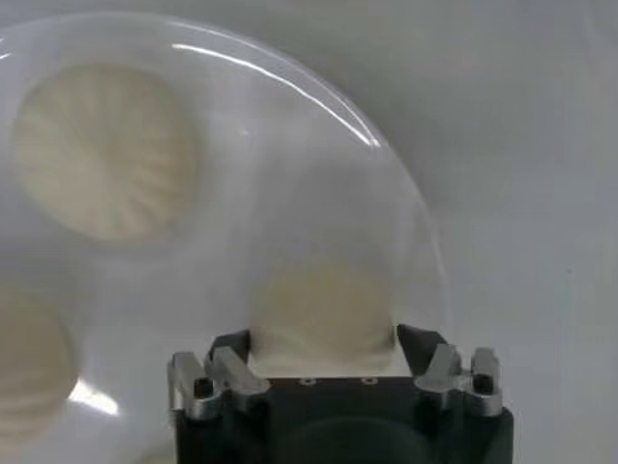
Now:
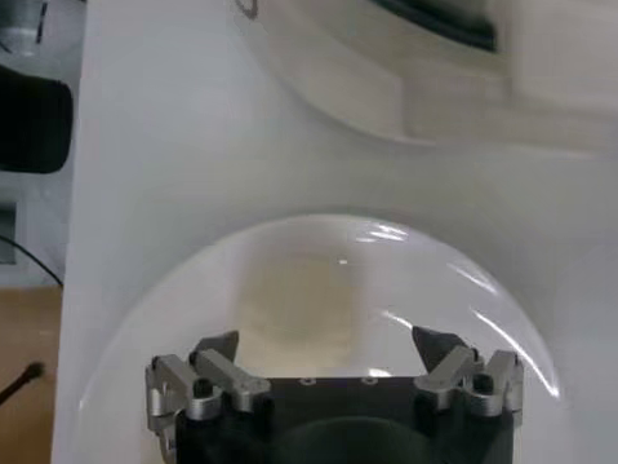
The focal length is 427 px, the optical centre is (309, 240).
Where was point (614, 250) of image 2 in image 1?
[508, 114]
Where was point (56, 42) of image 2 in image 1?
out of view
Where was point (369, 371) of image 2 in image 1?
[213, 232]
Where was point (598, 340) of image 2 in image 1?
[484, 213]
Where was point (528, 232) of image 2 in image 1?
[414, 83]
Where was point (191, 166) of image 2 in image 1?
out of view
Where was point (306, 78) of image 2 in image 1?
out of view
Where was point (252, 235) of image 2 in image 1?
[44, 30]
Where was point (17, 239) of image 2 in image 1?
out of view
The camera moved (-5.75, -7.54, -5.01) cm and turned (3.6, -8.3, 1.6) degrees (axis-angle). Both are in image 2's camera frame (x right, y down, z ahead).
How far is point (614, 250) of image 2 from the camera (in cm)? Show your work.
In image 1: (508, 114)
Lens distortion: small
Without the rotation = (508, 114) rotated by (-3.6, 8.3, -1.6) degrees = (581, 127)
Disparity in y = 127 - 250 = -123 px
Pixels from centre = 127 - 240 = -113 px
Depth = (focal length * move down - pixels from centre * move ahead) / disparity = (427 * (-7.54) - (-113) * (-5.01)) / (-123) = (-3219.58 - 566.13) / (-123) = -3785.71 / (-123) = 30.8 cm
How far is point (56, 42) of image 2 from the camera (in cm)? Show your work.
In image 1: out of view, so can't triangulate
Depth ~ 78.0 cm
